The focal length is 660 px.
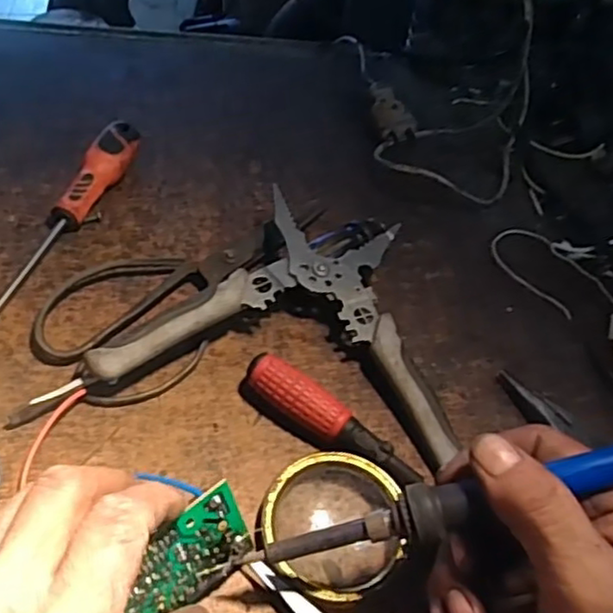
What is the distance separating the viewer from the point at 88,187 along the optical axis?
41.9 cm

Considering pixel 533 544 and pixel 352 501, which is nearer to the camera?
pixel 533 544

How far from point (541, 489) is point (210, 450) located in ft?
0.535

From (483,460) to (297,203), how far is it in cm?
25.2

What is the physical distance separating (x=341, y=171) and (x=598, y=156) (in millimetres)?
222

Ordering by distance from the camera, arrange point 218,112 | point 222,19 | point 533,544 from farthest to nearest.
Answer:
point 222,19, point 218,112, point 533,544

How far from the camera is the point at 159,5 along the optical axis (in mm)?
1890

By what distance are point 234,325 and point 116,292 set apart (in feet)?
0.242

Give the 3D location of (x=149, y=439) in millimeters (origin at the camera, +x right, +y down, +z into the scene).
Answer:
(-80, 68, 334)

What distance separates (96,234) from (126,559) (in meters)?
0.251

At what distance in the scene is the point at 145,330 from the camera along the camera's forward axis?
1.127 feet

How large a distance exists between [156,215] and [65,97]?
0.153 m

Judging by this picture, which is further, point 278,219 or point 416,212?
point 416,212

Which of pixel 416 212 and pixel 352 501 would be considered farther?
pixel 416 212

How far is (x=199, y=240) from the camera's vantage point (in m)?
0.430

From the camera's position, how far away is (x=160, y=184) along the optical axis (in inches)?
18.06

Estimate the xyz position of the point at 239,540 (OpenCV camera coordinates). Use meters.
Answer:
(-0.029, 0.101, 0.287)

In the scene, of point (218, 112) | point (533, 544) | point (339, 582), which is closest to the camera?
point (533, 544)

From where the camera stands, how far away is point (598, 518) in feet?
0.836

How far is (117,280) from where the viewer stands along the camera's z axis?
0.397 m

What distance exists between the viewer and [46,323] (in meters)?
0.369

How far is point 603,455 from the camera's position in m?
0.262

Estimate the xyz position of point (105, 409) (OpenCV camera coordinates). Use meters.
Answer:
(-0.105, 0.054, 0.340)
